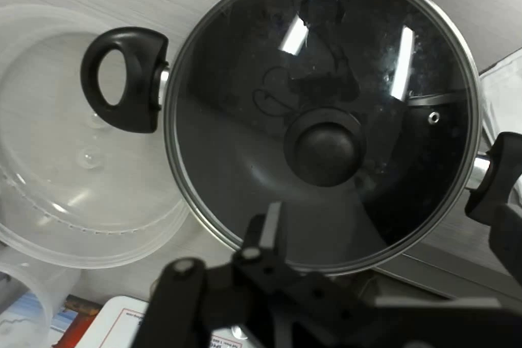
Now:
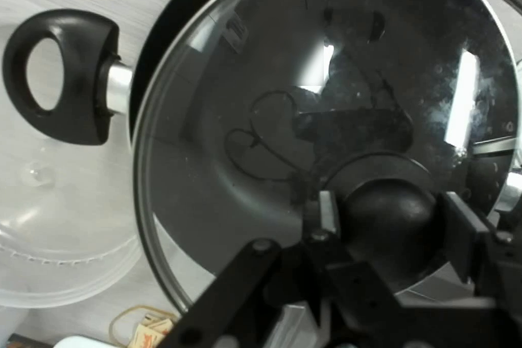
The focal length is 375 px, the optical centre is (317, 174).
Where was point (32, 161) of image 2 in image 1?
[86, 147]
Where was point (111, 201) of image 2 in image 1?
[151, 181]
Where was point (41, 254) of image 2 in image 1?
[92, 226]
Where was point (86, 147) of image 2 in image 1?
[133, 135]
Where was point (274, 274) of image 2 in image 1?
on the gripper
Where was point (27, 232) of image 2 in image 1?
[81, 207]
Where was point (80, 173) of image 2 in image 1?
[126, 157]
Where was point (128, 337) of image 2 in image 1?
hidden
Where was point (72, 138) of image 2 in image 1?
[131, 128]
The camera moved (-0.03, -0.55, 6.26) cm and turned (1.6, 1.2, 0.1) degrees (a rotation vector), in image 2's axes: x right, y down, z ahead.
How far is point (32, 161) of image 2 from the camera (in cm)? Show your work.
Same point in image 1: (86, 147)
Lens distortion: small
With the camera's turn undone = (86, 147) rotated by (-1.6, -1.2, -0.1) degrees = (75, 158)
Parallax in x = 75 - 32 = 43 px
Pixels from centre = 75 - 317 = -242 px
Depth = (focal length * move right - pixels from centre * move ahead) / parallax = (375 * (-0.03) - (-242) * 6.26) / 43 = (-11.25 - (-1514.92)) / 43 = 1503.67 / 43 = 35.0 cm
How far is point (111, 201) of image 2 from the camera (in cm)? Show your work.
Same point in image 1: (151, 181)
Lens distortion: small
With the camera's turn undone = (151, 181) rotated by (-1.6, -1.2, -0.1) degrees = (141, 192)
Parallax in x = 141 - 111 = 30 px
Pixels from centre = 141 - 317 = -176 px
Depth = (focal length * move right - pixels from centre * move ahead) / parallax = (375 * (-0.03) - (-176) * 6.26) / 30 = (-11.25 - (-1101.76)) / 30 = 1090.51 / 30 = 36.4 cm
